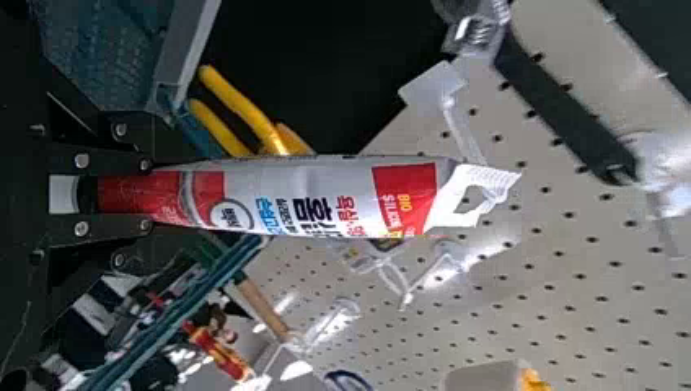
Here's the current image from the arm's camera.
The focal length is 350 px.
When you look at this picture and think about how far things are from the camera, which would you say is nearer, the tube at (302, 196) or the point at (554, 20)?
The tube at (302, 196) is closer.
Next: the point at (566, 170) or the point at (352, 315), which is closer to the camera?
The point at (566, 170) is nearer.
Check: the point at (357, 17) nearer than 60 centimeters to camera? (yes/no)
yes
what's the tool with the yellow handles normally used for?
Probably gripping or cutting, like pliers.
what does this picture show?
A close view of a red and white tube with Korean text, in front of a perforated board with tools hanging on it.
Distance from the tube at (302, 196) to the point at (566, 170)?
Around 25.2 centimeters, point to point.
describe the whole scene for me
A red and white tube with Korean lettering is right in front of the camera, with its dark cap end by a black bolted part. Behind it is a light board full of small holes, with clear plastic hooks and hand tools on it, including something with yellow handles and an adjustable wrench with a dark handle. The lower left is cluttered with mixed items that are hard to make out.
